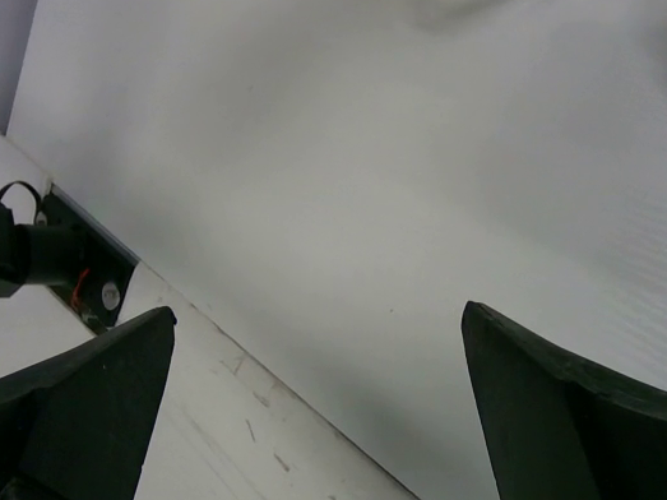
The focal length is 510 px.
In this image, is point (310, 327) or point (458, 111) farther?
point (310, 327)

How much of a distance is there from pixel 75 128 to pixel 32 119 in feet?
0.369

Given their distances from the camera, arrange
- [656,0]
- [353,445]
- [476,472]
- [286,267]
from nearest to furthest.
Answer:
[656,0]
[476,472]
[353,445]
[286,267]

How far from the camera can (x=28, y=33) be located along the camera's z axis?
26.34 inches

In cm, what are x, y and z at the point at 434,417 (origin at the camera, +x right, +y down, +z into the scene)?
(6.1, 10.2, 30.4)

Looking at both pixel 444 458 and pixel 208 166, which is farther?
pixel 208 166

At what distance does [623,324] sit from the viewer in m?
0.247

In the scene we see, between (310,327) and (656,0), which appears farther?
(310,327)

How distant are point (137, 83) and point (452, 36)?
331 mm

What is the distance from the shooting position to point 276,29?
0.391 metres

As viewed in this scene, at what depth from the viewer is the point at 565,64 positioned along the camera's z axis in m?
0.267

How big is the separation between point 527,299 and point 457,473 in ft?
0.366

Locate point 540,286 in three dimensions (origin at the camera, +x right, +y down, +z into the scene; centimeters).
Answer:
(11.2, 2.0, 27.1)

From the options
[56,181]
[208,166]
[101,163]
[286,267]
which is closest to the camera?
[286,267]

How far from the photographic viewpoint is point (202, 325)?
1.405 ft

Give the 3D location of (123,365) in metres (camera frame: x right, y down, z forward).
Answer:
(-0.048, 0.026, 0.114)

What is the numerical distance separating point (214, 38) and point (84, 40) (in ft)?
0.738

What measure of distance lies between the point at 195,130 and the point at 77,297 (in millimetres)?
240

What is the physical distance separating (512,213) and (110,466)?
238mm

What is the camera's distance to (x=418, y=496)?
1.011 ft

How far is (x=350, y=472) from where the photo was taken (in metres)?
0.338

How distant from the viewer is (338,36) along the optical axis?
355mm

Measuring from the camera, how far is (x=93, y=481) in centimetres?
10.0
